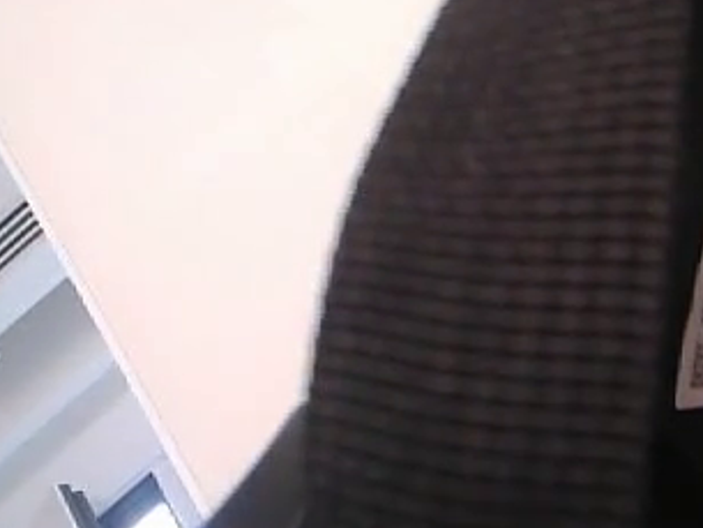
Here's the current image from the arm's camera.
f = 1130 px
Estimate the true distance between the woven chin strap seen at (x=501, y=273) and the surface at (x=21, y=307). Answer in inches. 154.1 inches
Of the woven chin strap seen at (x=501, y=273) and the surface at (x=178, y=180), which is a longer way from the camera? The surface at (x=178, y=180)
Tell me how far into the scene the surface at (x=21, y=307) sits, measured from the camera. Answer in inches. 151.1 inches
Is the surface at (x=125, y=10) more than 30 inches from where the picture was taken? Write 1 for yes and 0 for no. 1
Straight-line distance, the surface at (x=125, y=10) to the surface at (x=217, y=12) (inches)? 5.2 inches
